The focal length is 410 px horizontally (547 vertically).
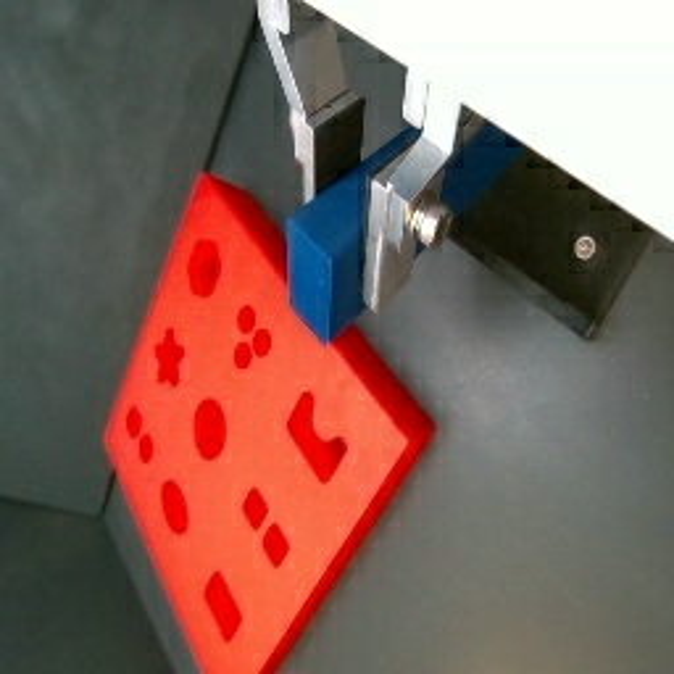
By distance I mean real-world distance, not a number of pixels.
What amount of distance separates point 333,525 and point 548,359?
0.492 feet

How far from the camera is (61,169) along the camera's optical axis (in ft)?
1.226

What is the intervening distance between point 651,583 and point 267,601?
22.9cm

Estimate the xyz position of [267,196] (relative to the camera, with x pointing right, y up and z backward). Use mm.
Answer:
(-54, 94, -360)

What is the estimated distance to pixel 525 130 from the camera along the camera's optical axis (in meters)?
0.069

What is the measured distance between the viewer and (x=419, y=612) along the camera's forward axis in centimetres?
27.9

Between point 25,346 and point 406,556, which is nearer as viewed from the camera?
point 406,556

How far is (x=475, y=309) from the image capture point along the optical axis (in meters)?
0.262

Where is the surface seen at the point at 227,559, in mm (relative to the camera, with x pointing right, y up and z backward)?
(-77, -125, -311)

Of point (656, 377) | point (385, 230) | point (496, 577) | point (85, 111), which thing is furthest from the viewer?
point (85, 111)

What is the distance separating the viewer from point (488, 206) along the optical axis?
252mm

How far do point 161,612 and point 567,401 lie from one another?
1.371 feet

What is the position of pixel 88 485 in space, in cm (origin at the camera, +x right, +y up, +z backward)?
(-28.6, -13.0, -48.4)

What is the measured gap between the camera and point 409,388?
0.286 metres

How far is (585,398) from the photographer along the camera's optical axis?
8.99 inches

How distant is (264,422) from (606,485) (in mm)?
210

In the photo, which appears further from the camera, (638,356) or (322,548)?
(322,548)

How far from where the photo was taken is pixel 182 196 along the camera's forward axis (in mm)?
399

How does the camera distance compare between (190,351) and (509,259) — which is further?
(190,351)

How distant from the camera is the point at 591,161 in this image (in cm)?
6.4

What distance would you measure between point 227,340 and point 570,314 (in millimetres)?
227

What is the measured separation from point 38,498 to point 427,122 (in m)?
0.555

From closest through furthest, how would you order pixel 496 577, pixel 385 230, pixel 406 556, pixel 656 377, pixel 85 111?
1. pixel 385 230
2. pixel 656 377
3. pixel 496 577
4. pixel 406 556
5. pixel 85 111
